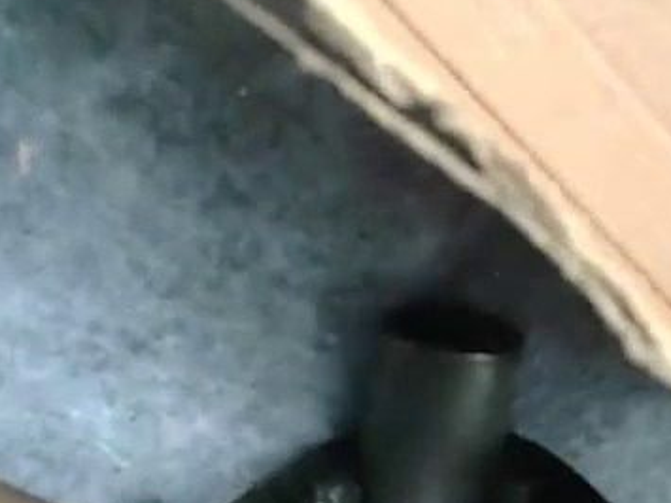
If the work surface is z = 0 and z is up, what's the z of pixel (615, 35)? 0.000 meters.
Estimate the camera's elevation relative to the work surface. 0.105 meters.
